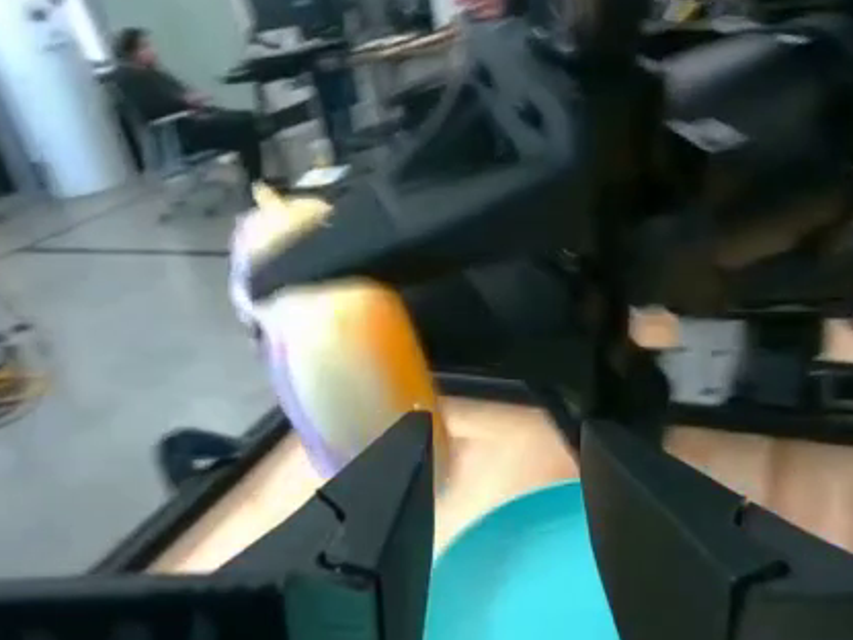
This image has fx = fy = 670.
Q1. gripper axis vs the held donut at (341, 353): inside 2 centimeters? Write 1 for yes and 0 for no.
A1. 0

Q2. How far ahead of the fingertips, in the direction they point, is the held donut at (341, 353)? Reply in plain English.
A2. Ignoring sideways offset, the held donut at (341, 353) is ahead of the fingertips along the tool axis by 3.0 centimeters.

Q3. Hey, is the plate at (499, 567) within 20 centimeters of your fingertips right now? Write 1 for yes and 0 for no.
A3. 0

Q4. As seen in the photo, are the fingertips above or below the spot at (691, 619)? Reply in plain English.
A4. In the photo, the fingertips are above the spot at (691, 619).

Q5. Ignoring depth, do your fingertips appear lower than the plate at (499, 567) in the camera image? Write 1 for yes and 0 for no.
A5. 0.

